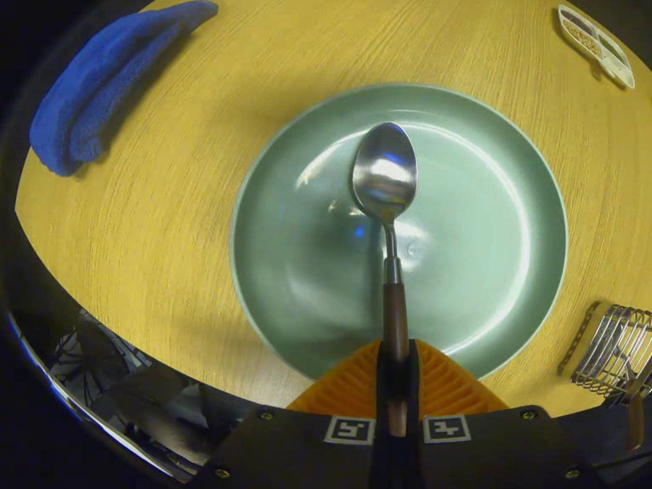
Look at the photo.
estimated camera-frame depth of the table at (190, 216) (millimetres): 166
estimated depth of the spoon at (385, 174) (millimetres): 146
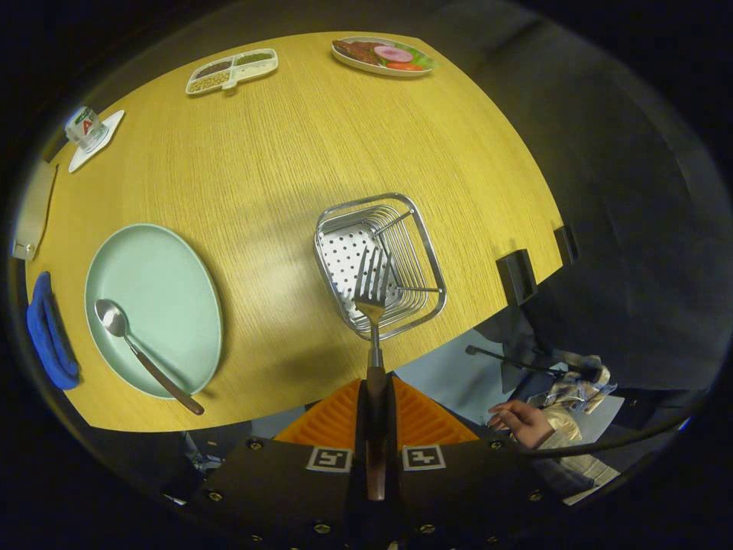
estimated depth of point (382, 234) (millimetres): 256
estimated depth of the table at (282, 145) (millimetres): 251
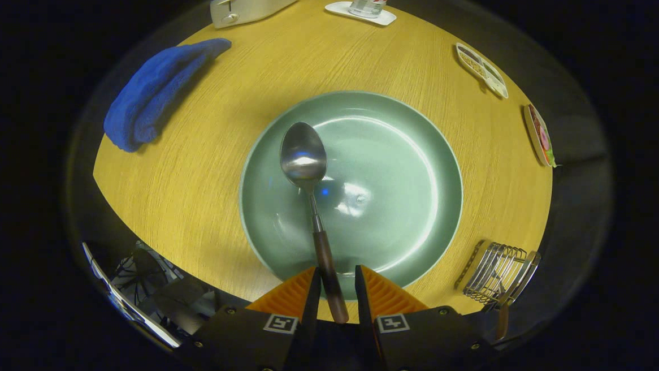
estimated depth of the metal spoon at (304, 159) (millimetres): 126
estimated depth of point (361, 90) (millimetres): 179
